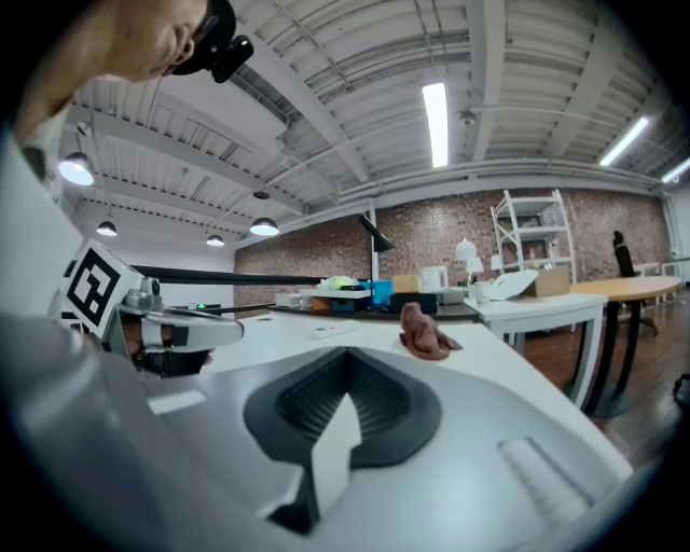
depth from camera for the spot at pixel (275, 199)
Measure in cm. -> About 318.1 centimetres.
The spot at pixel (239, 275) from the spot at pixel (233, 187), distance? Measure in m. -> About 3.162 metres.
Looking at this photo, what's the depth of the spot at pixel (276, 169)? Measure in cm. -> About 261.1 centimetres.
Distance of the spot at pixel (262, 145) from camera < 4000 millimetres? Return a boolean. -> True
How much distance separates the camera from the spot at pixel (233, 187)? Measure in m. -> About 2.873 metres.
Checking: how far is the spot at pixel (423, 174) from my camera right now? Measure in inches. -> About 92.5 inches.
